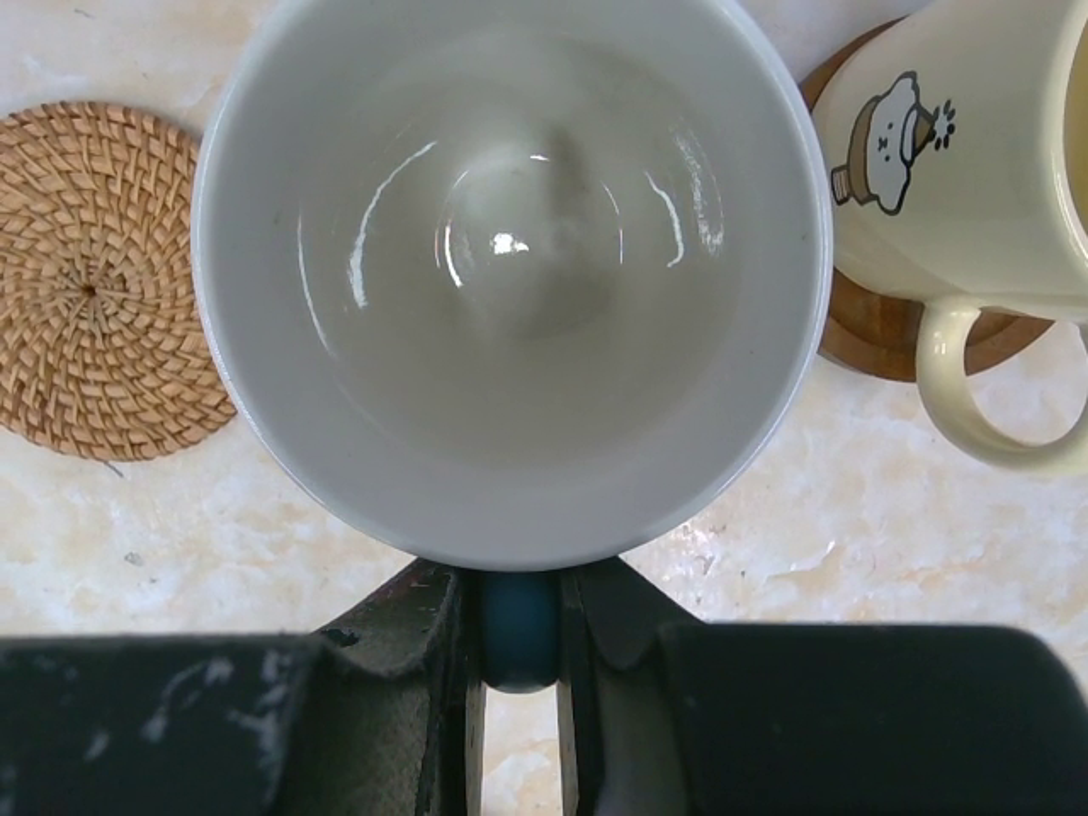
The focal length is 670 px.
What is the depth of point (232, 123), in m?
0.080
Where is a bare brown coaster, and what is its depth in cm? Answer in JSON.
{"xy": [871, 332], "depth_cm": 20.7}
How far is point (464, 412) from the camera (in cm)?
12.1
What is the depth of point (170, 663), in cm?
3.2
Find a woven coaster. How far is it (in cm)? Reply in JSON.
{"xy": [107, 369], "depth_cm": 20.3}
